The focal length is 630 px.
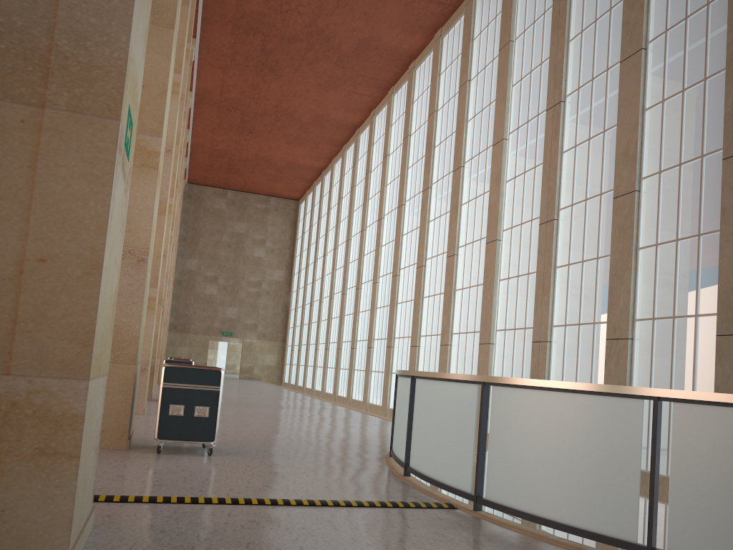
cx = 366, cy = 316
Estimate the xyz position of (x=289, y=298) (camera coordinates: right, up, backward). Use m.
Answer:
(-7.28, 1.66, -59.94)

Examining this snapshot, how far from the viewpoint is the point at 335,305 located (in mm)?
42692

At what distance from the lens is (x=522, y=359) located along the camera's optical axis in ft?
63.2

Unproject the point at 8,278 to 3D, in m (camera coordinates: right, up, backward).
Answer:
(-2.70, 0.29, -4.78)

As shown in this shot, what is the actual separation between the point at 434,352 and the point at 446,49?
1352 cm

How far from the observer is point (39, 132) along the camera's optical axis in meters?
4.90

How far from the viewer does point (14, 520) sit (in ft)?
15.3

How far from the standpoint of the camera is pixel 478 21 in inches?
984

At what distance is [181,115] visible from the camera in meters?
24.6

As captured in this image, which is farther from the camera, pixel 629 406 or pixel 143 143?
pixel 143 143

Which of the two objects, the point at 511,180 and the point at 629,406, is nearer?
the point at 629,406

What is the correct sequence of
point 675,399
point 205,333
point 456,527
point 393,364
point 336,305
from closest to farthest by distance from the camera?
point 675,399 → point 456,527 → point 393,364 → point 336,305 → point 205,333

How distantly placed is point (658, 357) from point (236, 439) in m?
9.37

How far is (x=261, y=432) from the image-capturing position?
15.4 m

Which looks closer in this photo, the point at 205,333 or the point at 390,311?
the point at 390,311

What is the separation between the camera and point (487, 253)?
21.9 m

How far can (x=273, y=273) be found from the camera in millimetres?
59628

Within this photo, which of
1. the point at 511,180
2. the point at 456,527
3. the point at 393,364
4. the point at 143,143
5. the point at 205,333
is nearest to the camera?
the point at 456,527

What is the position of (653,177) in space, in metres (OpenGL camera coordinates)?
(6.61, 3.21, -14.61)

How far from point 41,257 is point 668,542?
614cm

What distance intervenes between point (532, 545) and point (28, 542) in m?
4.82

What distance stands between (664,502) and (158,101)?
12.7 metres

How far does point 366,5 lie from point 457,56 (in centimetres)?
462
